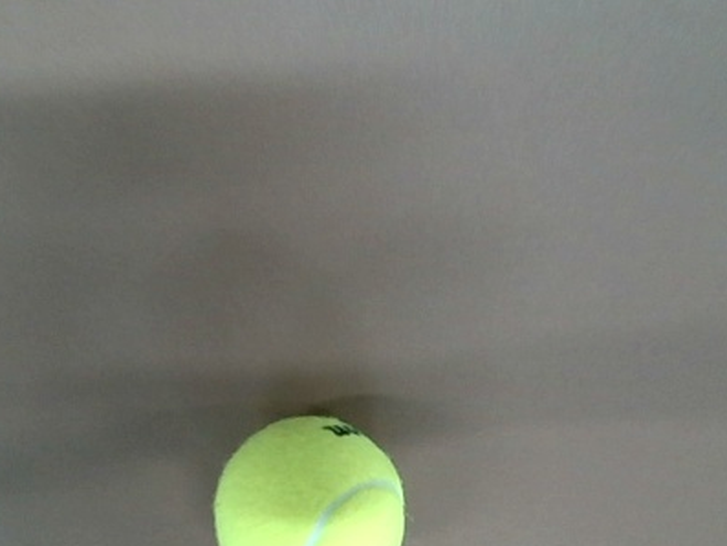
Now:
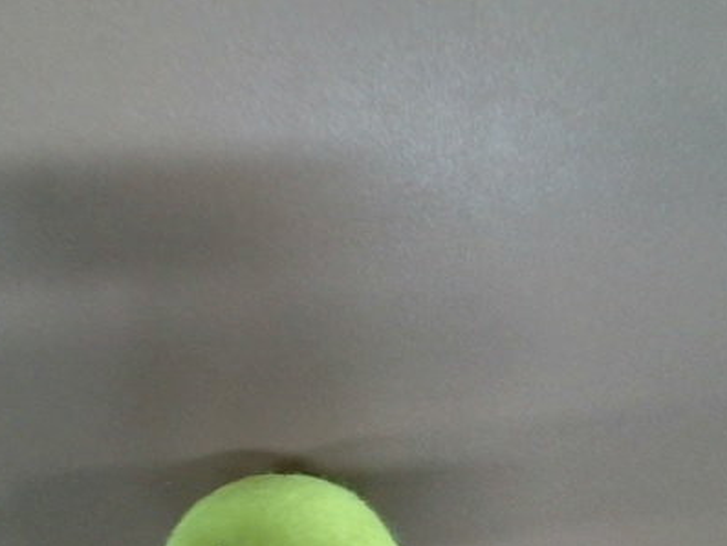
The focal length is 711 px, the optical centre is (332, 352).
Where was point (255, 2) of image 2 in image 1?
out of view
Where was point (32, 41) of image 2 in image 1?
out of view
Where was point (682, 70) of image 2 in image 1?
out of view
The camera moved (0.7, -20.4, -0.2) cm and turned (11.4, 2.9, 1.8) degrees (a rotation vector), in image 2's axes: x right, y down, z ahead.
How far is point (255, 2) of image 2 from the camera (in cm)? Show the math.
In image 1: out of view, so can't triangulate
Estimated depth ≈ 17.6 cm
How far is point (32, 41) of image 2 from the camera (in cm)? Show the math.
In image 1: out of view, so can't triangulate
Estimated depth ≈ 17.5 cm
